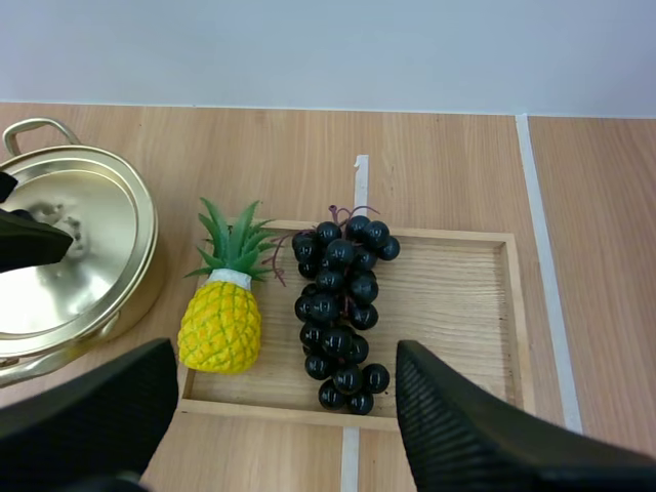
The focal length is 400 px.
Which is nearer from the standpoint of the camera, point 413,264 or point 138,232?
point 138,232

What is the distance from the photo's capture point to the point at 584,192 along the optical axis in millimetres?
373

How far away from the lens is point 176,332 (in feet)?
1.097

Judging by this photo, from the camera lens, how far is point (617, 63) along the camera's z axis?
0.351 metres

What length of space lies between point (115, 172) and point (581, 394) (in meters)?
0.400

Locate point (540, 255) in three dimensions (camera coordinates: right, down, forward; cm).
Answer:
(18.4, 0.6, 34.8)

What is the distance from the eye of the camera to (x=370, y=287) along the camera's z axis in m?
0.279

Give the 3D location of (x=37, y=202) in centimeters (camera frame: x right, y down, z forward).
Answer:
(-22.7, -3.6, 30.6)

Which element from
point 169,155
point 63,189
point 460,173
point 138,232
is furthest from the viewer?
point 169,155

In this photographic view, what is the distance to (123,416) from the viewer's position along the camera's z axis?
0.292ft

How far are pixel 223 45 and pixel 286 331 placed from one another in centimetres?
26.3

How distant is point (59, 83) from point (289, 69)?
252 millimetres

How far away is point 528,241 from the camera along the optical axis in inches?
13.96

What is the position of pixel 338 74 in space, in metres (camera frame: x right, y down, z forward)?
(0.007, -0.169, 0.384)

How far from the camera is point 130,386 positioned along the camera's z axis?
0.302 ft

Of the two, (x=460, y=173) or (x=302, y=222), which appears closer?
(x=302, y=222)

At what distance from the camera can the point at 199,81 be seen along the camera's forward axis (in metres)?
0.405

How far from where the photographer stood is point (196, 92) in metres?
0.419

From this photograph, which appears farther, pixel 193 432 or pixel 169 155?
pixel 169 155

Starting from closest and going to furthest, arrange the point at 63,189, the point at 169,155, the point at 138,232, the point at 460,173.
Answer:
the point at 138,232 < the point at 63,189 < the point at 460,173 < the point at 169,155

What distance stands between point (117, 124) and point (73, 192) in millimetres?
156

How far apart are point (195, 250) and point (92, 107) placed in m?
0.229

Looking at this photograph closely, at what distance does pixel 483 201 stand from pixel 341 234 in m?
0.150
